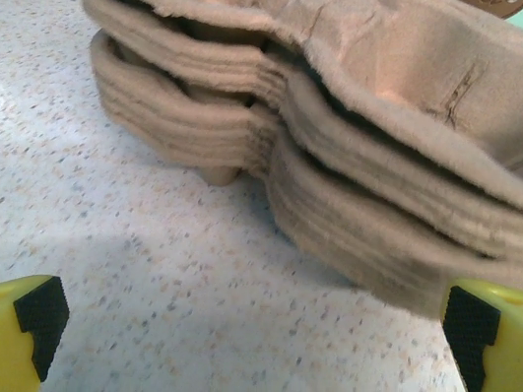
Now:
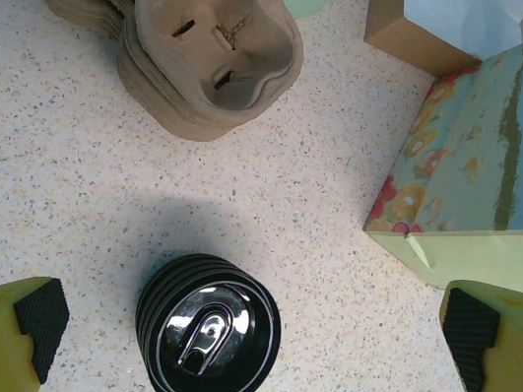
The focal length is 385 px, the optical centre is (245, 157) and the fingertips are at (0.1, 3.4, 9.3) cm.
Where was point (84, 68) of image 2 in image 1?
[215, 244]
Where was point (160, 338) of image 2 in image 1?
out of view
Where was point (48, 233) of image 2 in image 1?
out of view
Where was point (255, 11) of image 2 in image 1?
[486, 52]
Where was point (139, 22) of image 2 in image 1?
[325, 68]
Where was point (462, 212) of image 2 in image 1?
out of view
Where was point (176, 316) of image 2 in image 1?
out of view
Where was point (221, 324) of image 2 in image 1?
out of view
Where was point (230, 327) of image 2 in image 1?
out of view
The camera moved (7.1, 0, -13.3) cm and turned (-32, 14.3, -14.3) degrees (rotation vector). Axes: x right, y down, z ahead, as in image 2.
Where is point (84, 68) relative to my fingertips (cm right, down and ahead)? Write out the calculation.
Match in image 1: (215, 244)
Lens distortion: small
Without the rotation = (215, 244) rotated by (32, -14.3, 14.3) degrees = (115, -3)
Disparity in y = -3 − 68 = -71 px
Pixels from centre = -3 − 157 = -160 px
Depth = (focal length × move down − pixels from centre × move ahead) / disparity = (385 × 0 − (-160) × (-13.3)) / (-71) = (0 − 2128) / (-71) = -2128 / (-71) = 30.0 cm
Right of the camera ≈ -12.7 cm
Down from the camera ≈ -7.0 cm
Offset = (right, down, depth) − fingertips = (-12.7, -7.0, 30.0) − (0.1, 3.4, 9.3) = (-12.8, -10.4, 20.7) cm
If I closed now, would that point be between the fingertips? no
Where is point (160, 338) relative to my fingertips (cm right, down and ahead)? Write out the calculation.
Match in image 1: out of view, so can't triangulate
Depth ≈ 23.2 cm
Right of the camera ≈ -5.2 cm
Down from the camera ≈ 11.1 cm
Offset = (right, down, depth) − fingertips = (-5.2, 11.1, 23.2) − (0.1, 3.4, 9.3) = (-5.3, 7.7, 13.9) cm
If I closed now, would that point be between the fingertips? no
